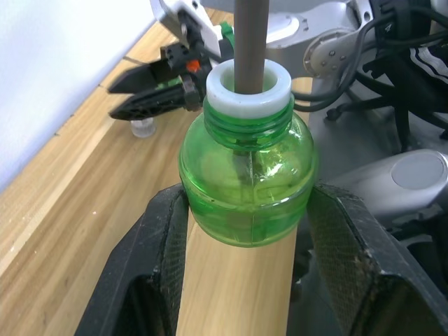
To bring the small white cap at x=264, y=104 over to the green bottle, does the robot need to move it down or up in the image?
down
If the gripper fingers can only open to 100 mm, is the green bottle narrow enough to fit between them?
yep
